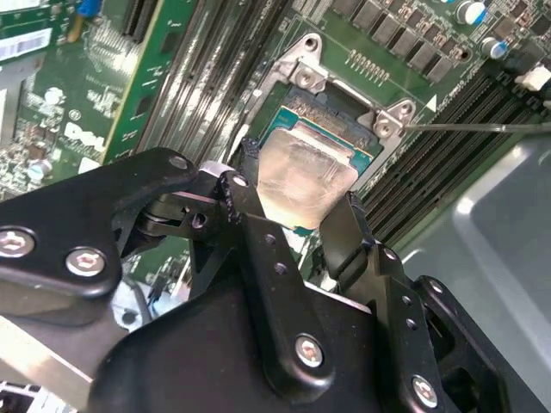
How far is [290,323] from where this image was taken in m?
0.07

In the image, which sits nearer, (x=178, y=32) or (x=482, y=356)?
(x=482, y=356)

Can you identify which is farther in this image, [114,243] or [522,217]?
[522,217]

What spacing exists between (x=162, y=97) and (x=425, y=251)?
0.17 metres

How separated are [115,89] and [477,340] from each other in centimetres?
17.5

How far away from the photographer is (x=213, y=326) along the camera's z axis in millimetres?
65

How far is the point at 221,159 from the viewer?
0.18 meters

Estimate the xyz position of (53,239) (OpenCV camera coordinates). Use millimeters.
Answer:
(-40, 6, 61)

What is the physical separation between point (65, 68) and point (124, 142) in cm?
4.5

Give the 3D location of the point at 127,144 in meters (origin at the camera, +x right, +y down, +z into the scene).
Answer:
(-0.068, -0.028, 0.160)

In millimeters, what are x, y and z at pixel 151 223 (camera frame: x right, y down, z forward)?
(-35, 5, 98)

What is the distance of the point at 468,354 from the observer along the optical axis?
0.09 meters

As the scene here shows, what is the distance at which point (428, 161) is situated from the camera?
0.18 meters

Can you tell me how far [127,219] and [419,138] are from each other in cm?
14.7

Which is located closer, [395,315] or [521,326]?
[395,315]

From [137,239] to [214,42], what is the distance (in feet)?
0.32

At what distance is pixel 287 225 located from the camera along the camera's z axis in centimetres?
16.0

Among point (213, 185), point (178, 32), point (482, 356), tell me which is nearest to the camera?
point (482, 356)

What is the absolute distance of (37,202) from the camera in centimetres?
6.7

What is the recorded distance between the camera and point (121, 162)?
0.303 ft

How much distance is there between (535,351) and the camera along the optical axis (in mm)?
131

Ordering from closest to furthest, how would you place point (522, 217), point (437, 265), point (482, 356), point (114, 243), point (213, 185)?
point (114, 243) < point (482, 356) < point (213, 185) < point (522, 217) < point (437, 265)

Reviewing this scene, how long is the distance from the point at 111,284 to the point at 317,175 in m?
0.10
